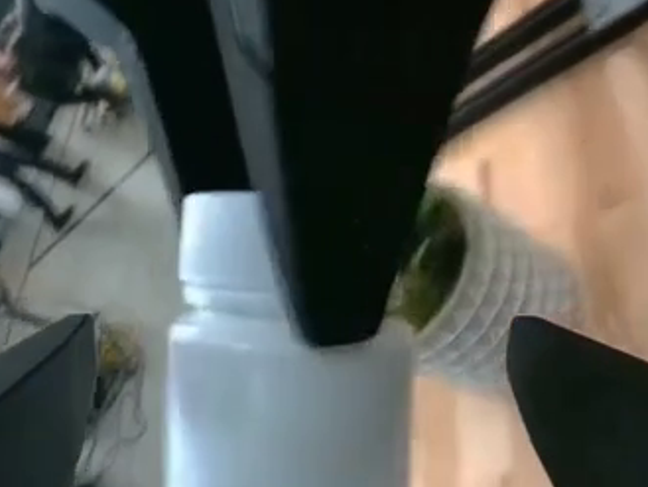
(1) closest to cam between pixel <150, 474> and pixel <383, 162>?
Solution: Pixel <383, 162>
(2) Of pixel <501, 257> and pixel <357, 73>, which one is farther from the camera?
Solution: Pixel <501, 257>
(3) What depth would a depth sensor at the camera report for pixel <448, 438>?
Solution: About 20.7 in
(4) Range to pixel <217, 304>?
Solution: About 3.7 in
